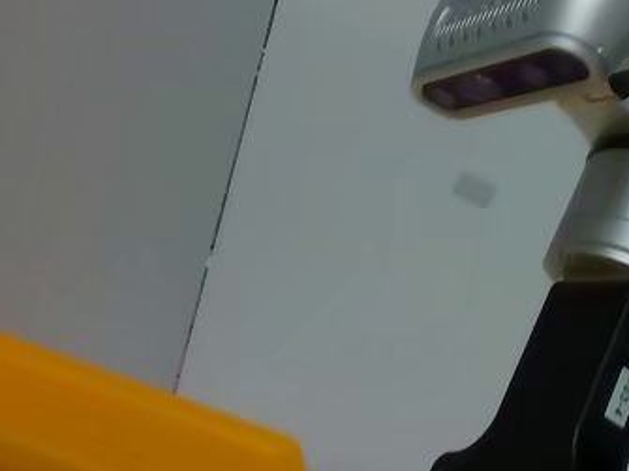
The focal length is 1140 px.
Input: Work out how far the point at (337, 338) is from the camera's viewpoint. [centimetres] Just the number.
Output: 90.0
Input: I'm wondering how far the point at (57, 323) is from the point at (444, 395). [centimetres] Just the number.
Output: 29.9
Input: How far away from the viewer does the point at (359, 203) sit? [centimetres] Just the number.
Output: 89.9
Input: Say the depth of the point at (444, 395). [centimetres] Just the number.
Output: 87.3
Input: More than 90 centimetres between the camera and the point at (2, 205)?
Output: no
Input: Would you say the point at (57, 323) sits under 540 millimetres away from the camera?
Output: no
